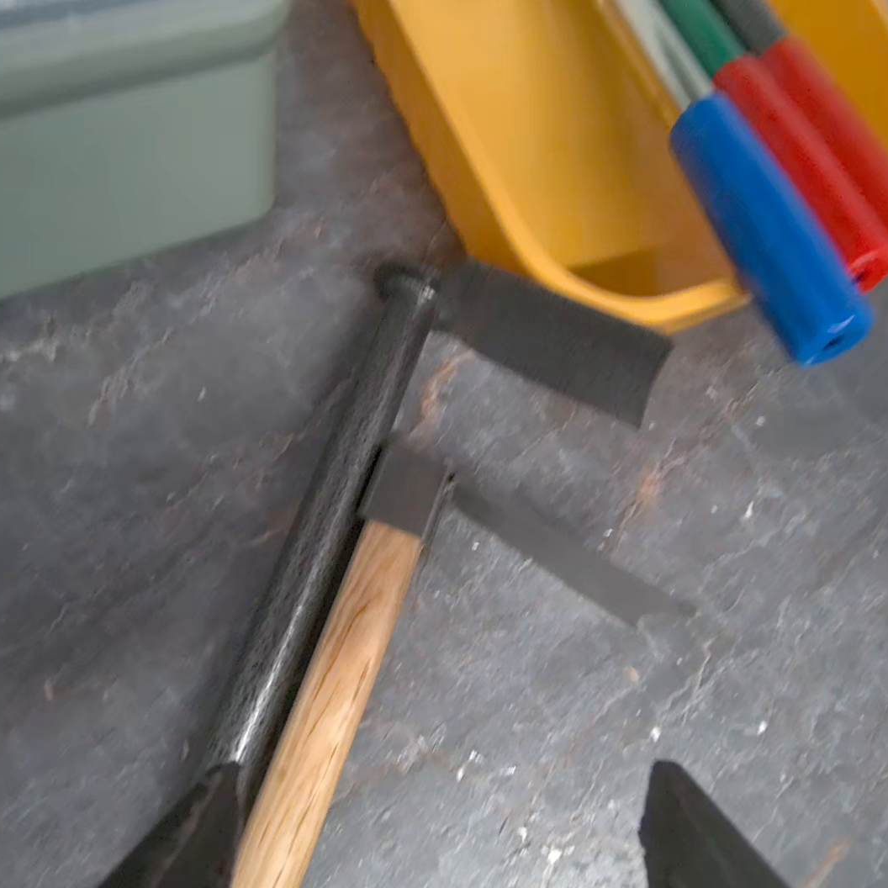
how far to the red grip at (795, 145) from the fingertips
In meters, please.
0.26m.
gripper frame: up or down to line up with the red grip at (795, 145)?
Up.
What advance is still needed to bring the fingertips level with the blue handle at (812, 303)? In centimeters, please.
13cm.
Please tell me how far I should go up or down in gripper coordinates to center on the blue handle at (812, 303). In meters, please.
Up 0.06m.
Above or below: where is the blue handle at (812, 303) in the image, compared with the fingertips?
Above.
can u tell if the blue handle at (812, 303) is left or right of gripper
Right.
